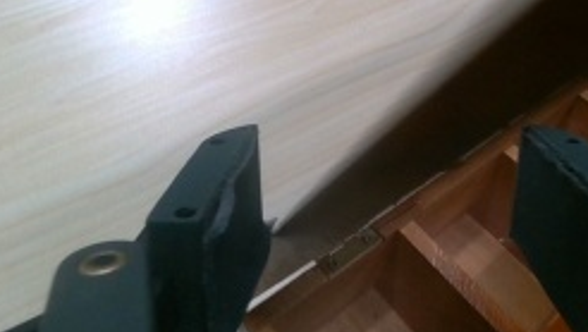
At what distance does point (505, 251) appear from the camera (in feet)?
0.79

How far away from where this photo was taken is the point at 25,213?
234mm

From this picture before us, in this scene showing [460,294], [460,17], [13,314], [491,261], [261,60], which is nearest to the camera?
[460,294]

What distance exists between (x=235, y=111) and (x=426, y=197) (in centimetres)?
12.6

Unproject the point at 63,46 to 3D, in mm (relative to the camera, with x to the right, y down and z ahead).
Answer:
(-131, -69, 301)

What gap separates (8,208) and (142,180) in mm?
56

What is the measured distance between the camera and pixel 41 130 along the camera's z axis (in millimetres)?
263

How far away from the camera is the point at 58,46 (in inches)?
11.85

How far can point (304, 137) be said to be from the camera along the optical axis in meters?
0.27

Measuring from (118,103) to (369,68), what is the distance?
145 millimetres

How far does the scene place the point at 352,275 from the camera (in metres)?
0.19

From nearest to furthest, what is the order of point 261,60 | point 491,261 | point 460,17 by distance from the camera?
point 491,261
point 261,60
point 460,17

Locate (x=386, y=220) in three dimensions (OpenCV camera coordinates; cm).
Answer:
(3.4, 2.0, 18.6)

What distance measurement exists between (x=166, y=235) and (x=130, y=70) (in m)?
0.24

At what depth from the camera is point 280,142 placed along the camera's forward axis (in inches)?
10.65

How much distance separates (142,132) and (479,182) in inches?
6.50

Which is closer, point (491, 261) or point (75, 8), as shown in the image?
point (491, 261)

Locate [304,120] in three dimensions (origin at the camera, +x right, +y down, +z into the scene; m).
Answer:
(0.006, -0.025, 0.281)

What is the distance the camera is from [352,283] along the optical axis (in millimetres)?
194

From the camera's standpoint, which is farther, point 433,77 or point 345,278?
point 433,77

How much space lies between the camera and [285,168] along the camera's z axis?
261mm

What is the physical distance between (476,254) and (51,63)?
24.5 cm
